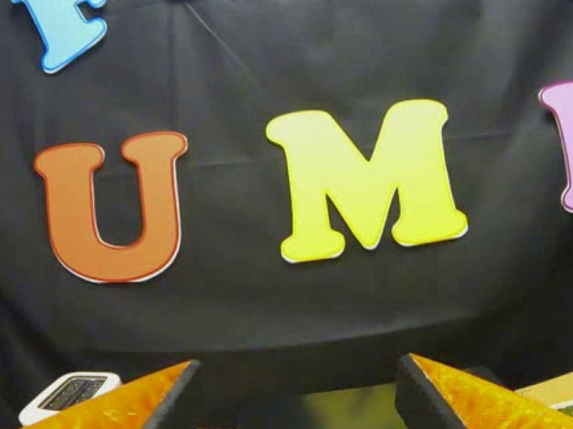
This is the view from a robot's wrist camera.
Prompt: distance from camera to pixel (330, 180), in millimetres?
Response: 690 millimetres

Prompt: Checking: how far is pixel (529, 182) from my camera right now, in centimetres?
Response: 67.8 centimetres

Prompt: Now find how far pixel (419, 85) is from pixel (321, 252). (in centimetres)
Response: 37.9 centimetres

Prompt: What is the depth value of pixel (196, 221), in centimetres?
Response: 69.0 centimetres

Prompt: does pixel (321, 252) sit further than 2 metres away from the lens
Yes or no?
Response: No

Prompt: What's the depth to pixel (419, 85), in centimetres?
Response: 70.0 centimetres

